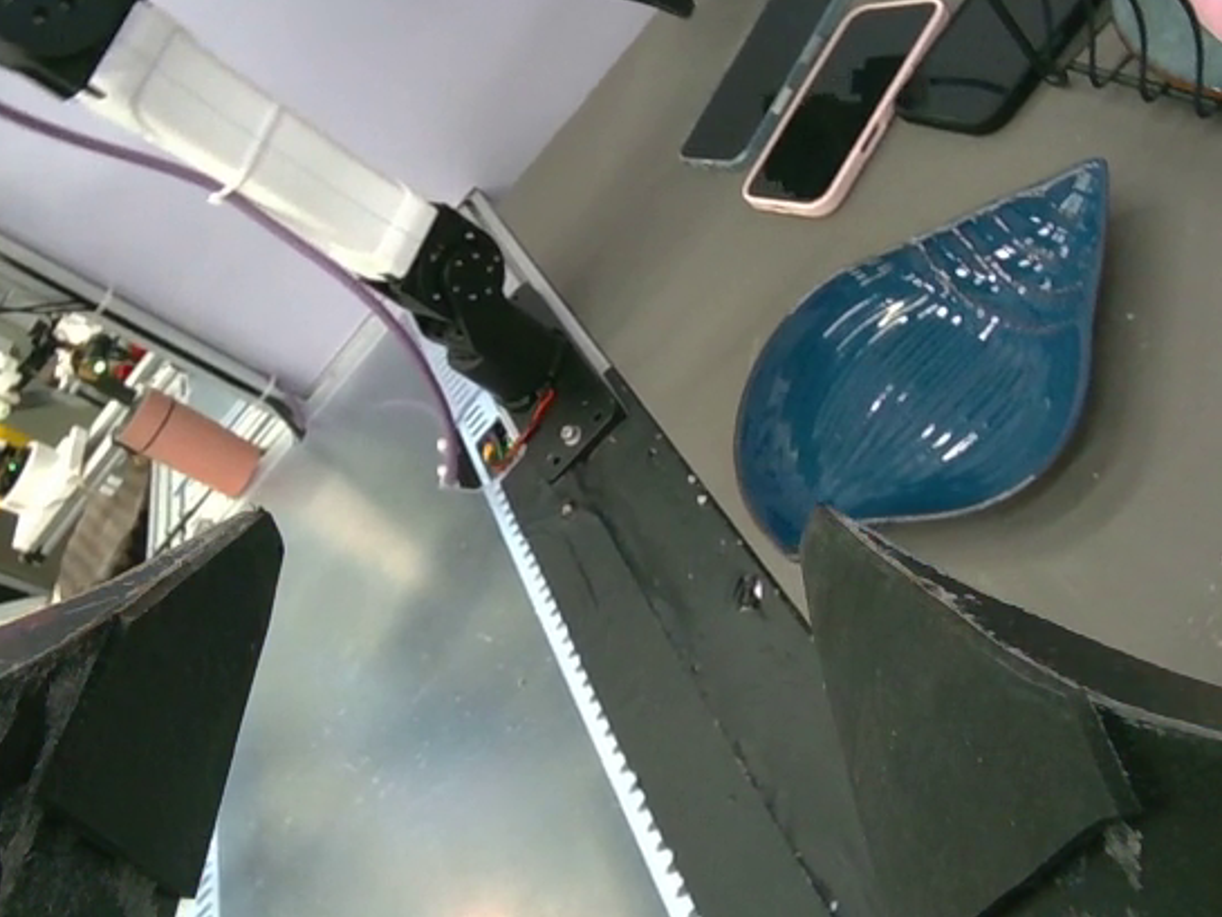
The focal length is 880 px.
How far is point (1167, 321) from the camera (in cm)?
35.5
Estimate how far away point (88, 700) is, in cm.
8.8
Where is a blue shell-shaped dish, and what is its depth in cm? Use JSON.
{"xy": [933, 368], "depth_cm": 39.9}
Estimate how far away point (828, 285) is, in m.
0.45
